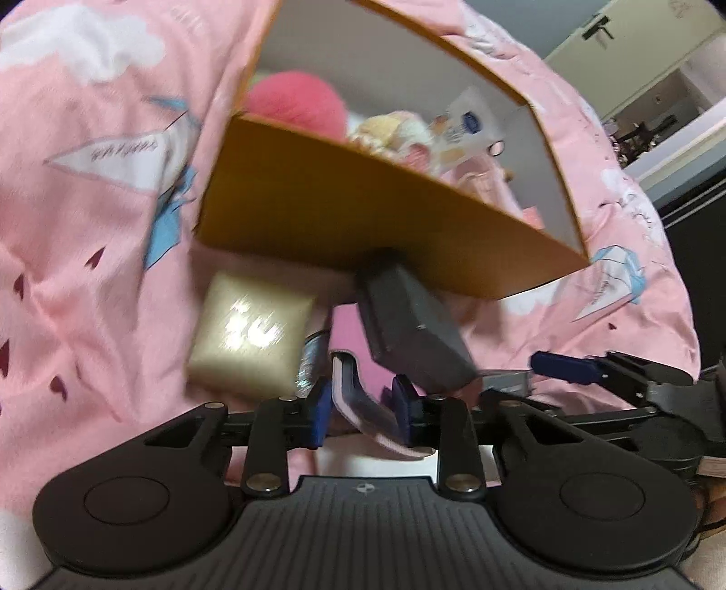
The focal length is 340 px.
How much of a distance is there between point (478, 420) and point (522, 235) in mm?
155

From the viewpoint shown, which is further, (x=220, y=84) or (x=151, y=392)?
(x=220, y=84)

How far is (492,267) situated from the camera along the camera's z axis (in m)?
0.251

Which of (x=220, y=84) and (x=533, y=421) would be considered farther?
(x=220, y=84)

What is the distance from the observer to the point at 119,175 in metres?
0.136

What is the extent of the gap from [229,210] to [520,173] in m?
0.304

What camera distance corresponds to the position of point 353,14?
217 millimetres

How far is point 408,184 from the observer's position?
154 millimetres

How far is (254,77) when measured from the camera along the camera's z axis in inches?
10.00

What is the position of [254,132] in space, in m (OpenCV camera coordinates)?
(-0.043, -0.067, 0.116)

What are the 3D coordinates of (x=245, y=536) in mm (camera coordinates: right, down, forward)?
(-20, 39, 44)

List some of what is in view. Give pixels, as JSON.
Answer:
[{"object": "pink case", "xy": [358, 409]}]

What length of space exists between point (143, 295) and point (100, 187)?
68 mm

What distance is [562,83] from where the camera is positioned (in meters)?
1.035

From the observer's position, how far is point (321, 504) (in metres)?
0.054

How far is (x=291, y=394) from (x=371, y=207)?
10.5 centimetres

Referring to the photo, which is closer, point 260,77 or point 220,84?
point 220,84

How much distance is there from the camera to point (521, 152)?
1.056 ft
